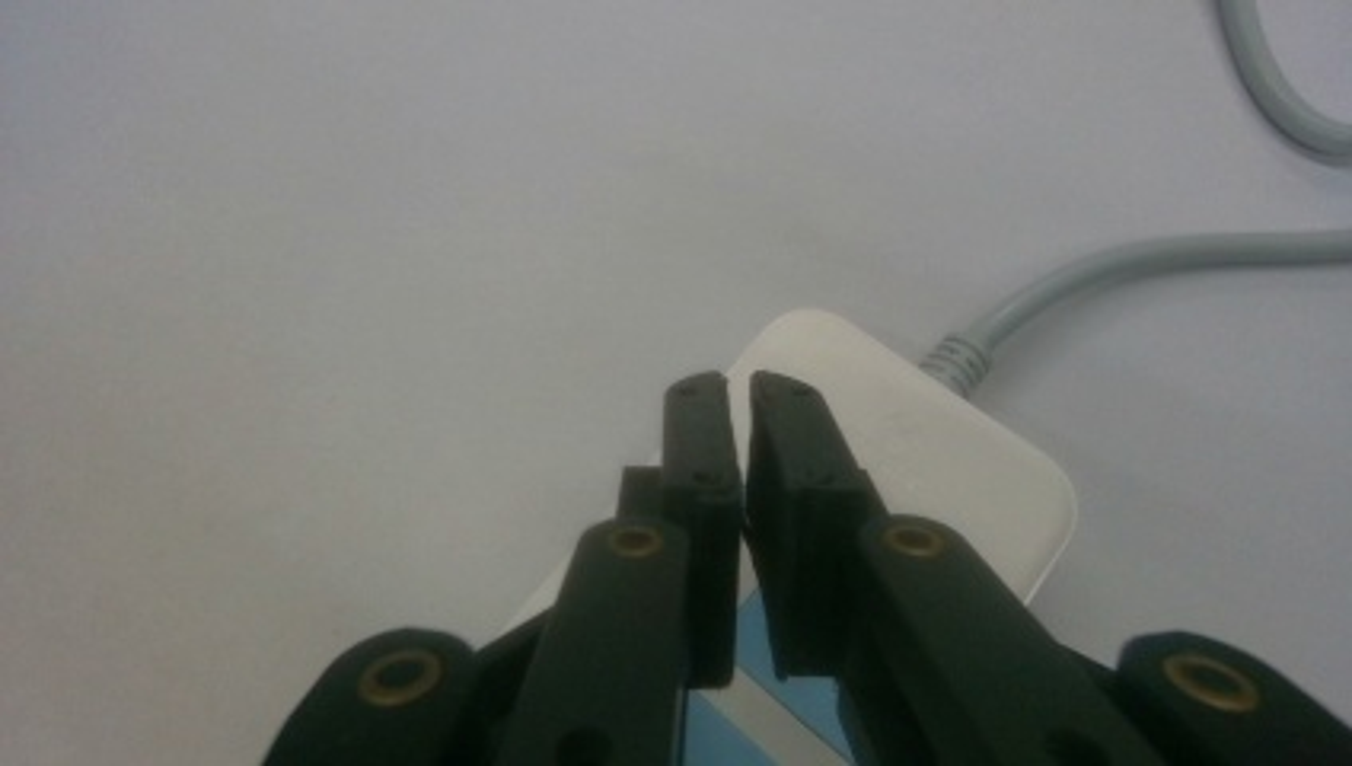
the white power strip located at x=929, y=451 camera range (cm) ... 13.5
